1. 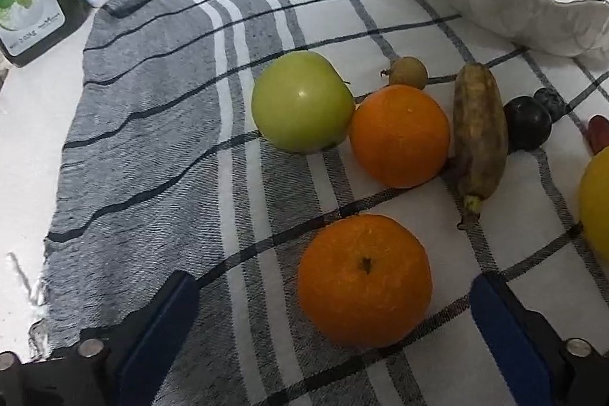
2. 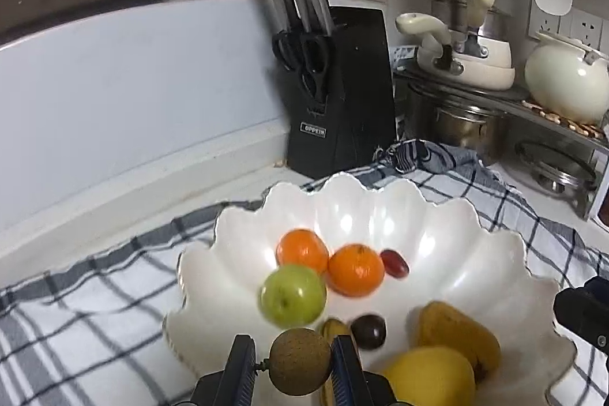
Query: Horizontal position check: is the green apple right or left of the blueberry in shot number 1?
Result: left
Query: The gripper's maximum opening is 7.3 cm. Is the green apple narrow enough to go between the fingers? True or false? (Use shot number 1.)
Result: true
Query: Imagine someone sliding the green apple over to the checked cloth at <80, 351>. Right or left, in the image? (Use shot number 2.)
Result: left
